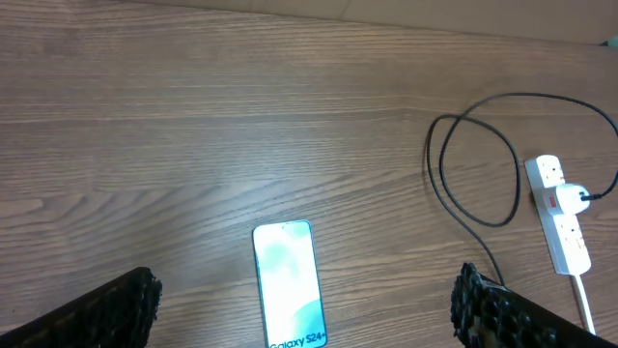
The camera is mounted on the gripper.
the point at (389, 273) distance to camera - 17.6 inches
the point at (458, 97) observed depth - 22.0 inches
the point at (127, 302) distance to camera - 3.2 inches
